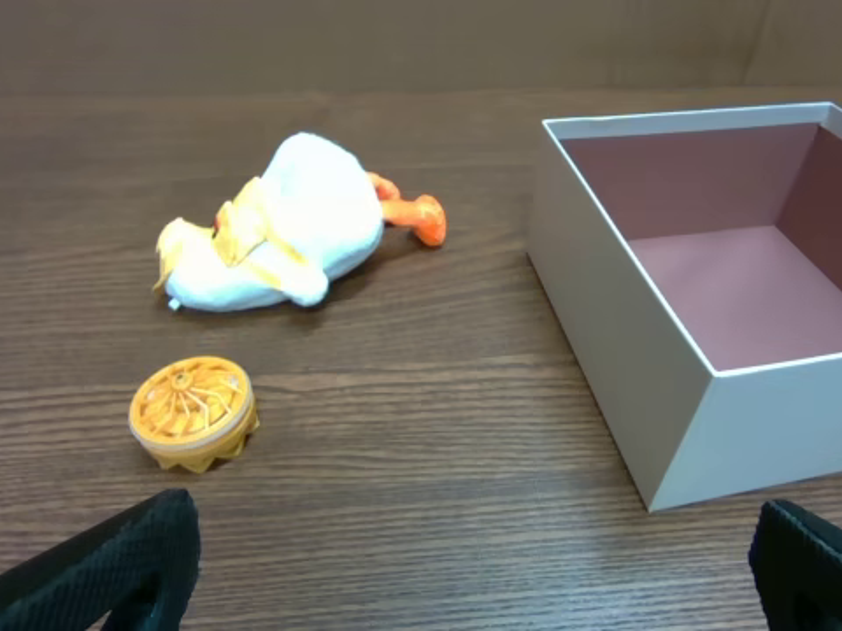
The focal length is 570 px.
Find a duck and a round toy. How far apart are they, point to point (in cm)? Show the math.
Duck: at (295, 233), depth ≈ 30.3 cm
Round toy: at (193, 419), depth ≈ 24.4 cm
Gap across the image ≈ 9.2 cm
Depth gap = 30.3 − 24.4 = 5.9 cm
Straight-line distance = √(gap across the image² + depth gap²) = √(9.2² + 5.9²) = 10.9 cm
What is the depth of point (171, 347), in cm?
30.7
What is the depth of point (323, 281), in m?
0.311
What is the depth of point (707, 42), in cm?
57.5
